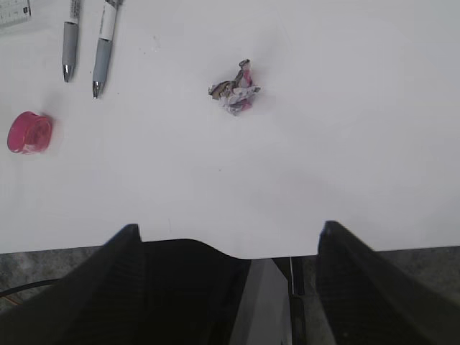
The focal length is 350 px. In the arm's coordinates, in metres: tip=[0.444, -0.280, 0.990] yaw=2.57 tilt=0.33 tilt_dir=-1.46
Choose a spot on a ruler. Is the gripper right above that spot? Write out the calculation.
Ruler: at (15, 11)
Where the gripper would land: (271, 147)
Error right in the picture ≈ -0.249 m
Error up in the picture ≈ 0.126 m
Picture right, in the arm's axes = (cos(yaw), sin(yaw)) = (cos(2.57), sin(2.57)) = (-0.841, 0.541)
Picture up, in the arm's axes = (-sin(yaw), cos(yaw)) = (-0.541, -0.841)
Move = error right · picture right + error up · picture up = -0.249 · (-0.841, 0.541) + 0.126 · (-0.541, -0.841) = (0.141, -0.241) m
Goal = tip + move = (0.444, -0.280) + (0.141, -0.241) = (0.585, -0.521) m
Distance to move = √(0.141² + (-0.241)²) = 0.279 m
Lined up (within 0.02 m)? 0.279 ≥ 0.02, so no
